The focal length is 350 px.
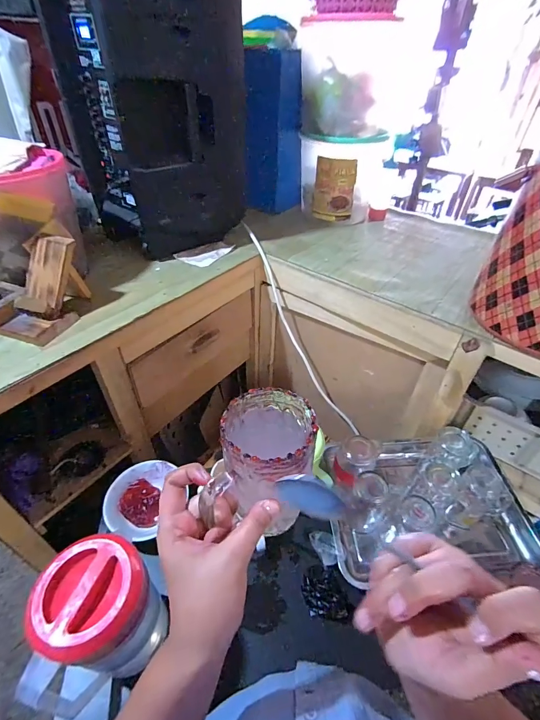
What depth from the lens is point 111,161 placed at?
0.80 m

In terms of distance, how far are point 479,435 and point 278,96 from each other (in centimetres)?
105.2

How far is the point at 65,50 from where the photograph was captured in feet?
2.27

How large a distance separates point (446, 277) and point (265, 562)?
747 millimetres

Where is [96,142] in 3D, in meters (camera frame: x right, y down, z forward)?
(-0.399, -0.502, 0.796)

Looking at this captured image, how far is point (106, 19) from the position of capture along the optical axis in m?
0.60

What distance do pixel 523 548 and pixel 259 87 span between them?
1.27 metres

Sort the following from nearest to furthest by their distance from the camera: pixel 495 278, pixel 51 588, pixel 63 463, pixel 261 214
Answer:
pixel 51 588 < pixel 495 278 < pixel 63 463 < pixel 261 214

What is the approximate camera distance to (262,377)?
46.74 inches

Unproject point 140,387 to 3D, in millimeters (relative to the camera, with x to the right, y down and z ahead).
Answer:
(-295, 62, 792)

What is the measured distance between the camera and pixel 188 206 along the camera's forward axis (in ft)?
2.85

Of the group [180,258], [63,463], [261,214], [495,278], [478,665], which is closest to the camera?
[478,665]

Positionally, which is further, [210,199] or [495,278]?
[210,199]

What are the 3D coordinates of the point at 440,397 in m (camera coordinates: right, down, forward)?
(0.388, 0.085, 0.799)

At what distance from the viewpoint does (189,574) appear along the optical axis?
0.805 feet

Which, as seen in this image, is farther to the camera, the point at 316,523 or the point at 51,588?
the point at 316,523

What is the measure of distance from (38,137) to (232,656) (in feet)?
4.44

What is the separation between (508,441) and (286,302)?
0.64 meters

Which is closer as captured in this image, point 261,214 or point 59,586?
point 59,586

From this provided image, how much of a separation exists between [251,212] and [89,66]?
555 millimetres

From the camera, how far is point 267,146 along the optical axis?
3.445ft

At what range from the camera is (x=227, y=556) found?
246 millimetres

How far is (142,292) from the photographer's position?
0.77m
